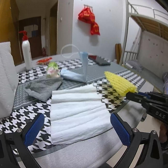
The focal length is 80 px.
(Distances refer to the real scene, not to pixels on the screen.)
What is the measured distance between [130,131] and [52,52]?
9.842 feet

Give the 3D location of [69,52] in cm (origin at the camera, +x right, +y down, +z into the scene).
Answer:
(-26.2, -61.0, 143.5)

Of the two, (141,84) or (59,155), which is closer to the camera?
(59,155)

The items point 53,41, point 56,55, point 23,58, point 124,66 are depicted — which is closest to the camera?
point 56,55

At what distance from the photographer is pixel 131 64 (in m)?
1.323

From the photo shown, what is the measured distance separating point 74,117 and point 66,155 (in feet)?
0.231

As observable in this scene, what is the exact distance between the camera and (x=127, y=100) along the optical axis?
0.199m

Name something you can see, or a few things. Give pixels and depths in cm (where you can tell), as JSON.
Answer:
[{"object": "blue face mask", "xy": [84, 67], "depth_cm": 22.7}, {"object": "bunk bed", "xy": [154, 32]}, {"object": "folded white foam sheet", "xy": [77, 114], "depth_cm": 14.0}, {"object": "grey cloth", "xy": [42, 88], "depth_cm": 18.8}, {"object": "white pump bottle", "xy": [26, 53], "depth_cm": 26.7}, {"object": "red packet", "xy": [43, 60], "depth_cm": 36.1}]

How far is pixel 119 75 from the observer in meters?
0.327

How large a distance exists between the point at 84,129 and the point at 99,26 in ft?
6.043

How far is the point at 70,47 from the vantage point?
1359 mm

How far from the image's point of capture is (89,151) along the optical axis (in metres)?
0.093

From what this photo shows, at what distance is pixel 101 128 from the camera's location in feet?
0.396

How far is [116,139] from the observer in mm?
110

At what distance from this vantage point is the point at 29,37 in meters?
2.458

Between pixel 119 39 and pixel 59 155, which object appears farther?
pixel 119 39

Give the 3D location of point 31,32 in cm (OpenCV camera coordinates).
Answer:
(-220.2, -234.2, 239.8)

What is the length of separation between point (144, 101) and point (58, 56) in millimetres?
507
